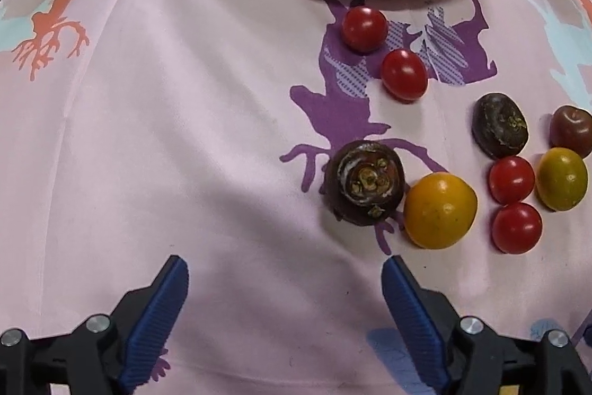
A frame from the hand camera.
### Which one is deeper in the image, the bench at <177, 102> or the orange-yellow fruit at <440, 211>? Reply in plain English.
From the camera's viewpoint, the farther of the orange-yellow fruit at <440, 211> and the bench at <177, 102> is the bench.

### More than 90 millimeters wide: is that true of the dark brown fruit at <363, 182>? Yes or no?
no

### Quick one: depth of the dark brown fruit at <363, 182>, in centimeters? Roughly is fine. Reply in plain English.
The dark brown fruit at <363, 182> has a depth from the camera of 16 centimeters.

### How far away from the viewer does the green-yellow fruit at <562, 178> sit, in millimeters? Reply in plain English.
Relative to the camera, the green-yellow fruit at <562, 178> sits at a depth of 143 millimeters.

